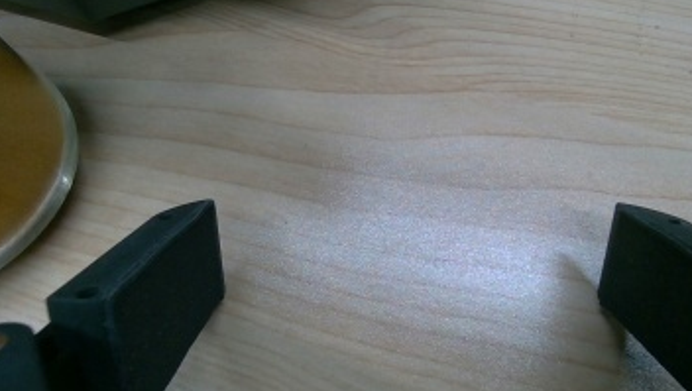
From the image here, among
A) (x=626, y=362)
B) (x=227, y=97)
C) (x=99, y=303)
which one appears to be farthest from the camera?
(x=227, y=97)

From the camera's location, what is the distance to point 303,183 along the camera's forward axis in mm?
87

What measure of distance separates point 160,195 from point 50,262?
23mm

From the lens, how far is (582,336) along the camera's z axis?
2.83 inches

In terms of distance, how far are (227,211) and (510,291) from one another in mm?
56

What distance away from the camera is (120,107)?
0.10 m

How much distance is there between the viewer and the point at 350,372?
73mm

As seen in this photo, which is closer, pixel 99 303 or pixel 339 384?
pixel 99 303

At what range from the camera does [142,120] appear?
3.77 inches

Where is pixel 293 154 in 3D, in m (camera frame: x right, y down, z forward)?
(-0.011, -0.009, 0.090)

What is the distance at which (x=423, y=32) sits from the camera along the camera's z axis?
10.1cm

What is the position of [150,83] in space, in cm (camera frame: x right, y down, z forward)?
(-4.4, -2.6, 10.0)

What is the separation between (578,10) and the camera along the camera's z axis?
0.10 meters

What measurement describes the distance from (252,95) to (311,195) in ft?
0.09

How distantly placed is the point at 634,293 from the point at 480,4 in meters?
0.08

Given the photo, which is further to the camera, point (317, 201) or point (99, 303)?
point (317, 201)

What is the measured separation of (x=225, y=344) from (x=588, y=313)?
64mm

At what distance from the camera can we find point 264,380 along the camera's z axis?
0.241ft

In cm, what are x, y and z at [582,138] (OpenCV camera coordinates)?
(5.1, -1.2, 8.8)

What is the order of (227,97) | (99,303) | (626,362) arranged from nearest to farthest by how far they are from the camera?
(99,303)
(626,362)
(227,97)

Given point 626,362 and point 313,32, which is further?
point 313,32

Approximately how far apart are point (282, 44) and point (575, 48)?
0.228ft

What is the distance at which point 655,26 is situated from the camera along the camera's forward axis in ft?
0.32
